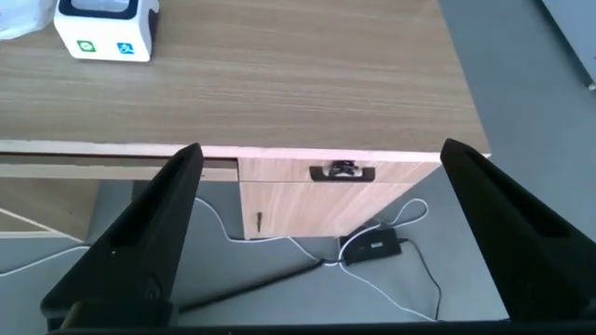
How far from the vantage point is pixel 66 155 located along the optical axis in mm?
415

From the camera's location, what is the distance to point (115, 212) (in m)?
0.991

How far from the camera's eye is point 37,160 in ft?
1.365

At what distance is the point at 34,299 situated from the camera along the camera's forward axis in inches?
34.41

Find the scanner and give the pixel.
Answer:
(105,27)

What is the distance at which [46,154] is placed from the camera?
410 mm
